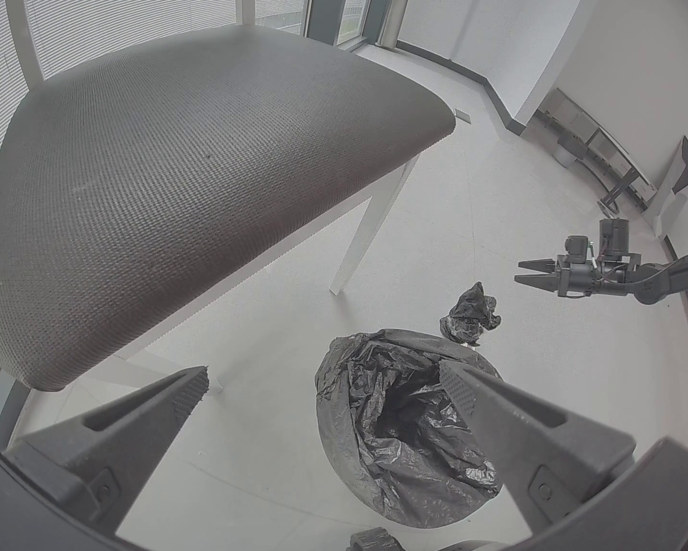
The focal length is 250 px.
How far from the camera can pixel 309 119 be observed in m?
0.13

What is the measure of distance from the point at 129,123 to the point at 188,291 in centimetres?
11.9

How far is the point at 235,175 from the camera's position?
0.10 meters

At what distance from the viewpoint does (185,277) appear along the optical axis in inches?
3.32

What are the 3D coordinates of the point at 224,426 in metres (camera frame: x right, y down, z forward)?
(-0.209, 0.284, 0.393)

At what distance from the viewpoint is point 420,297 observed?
2.041 ft

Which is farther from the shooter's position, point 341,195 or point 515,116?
point 515,116

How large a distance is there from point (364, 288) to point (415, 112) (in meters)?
0.45

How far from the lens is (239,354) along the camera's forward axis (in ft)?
1.51

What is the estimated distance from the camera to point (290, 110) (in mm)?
134

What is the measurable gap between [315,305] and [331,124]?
1.461 feet

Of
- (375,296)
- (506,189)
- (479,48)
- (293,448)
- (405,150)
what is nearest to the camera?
(405,150)

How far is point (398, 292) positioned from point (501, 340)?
0.33m

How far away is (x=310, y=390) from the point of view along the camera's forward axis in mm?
466

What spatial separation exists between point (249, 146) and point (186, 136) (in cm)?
3.7

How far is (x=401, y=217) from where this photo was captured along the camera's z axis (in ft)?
2.42

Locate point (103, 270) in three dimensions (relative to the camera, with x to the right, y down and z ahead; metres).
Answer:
(-0.088, 0.001, 0.068)

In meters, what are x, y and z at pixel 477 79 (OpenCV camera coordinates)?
(1.503, -2.022, 2.021)

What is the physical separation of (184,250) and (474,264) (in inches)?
31.01

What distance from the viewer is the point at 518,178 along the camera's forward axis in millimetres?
1103

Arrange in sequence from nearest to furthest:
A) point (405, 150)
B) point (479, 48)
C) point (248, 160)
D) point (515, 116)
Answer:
point (248, 160) < point (405, 150) < point (515, 116) < point (479, 48)

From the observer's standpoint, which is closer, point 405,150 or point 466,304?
point 405,150

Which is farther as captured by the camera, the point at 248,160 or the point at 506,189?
the point at 506,189
